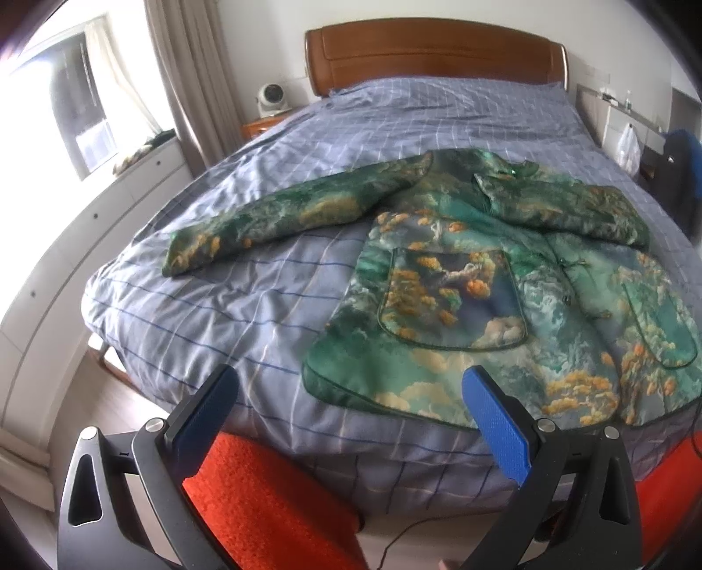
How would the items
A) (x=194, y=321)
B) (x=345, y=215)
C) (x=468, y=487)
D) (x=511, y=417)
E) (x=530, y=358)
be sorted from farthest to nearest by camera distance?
(x=345, y=215)
(x=194, y=321)
(x=468, y=487)
(x=530, y=358)
(x=511, y=417)

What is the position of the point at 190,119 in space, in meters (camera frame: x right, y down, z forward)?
(-1.153, -1.234, 1.430)

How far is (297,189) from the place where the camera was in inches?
17.65

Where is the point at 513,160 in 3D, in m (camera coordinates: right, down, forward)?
(0.410, -0.324, 0.536)

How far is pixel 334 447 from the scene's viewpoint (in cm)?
21.5

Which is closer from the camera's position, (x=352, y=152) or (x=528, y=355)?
(x=528, y=355)

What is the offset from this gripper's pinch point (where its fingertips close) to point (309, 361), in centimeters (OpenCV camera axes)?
(-3.0, 2.0, 7.2)

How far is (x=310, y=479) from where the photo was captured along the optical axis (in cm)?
24.5

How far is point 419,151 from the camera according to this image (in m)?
0.592

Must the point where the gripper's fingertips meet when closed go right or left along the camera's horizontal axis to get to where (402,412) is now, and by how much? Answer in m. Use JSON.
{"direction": "right", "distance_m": 0.036}

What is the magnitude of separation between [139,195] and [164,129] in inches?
29.91

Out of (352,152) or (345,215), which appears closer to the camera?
(345,215)

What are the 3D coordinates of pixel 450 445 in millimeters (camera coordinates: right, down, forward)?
(84, 130, 188)

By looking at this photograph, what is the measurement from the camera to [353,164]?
561 millimetres

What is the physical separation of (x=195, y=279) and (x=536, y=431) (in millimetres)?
423

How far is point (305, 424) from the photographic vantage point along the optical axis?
0.220 metres

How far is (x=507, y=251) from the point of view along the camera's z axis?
0.272 meters

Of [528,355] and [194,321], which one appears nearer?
[528,355]

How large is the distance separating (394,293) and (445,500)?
0.251 m

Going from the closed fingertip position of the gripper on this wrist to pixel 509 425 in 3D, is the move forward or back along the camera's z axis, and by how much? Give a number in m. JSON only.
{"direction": "back", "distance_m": 0.063}

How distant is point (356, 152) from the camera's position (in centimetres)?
61.1

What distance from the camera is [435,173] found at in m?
0.432

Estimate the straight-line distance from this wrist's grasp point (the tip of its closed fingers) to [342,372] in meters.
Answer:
0.065

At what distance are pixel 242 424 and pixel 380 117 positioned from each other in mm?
1047

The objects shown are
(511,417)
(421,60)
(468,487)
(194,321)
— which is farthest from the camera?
(421,60)

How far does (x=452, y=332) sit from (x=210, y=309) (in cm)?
28.4

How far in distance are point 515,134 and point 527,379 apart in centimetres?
94.8
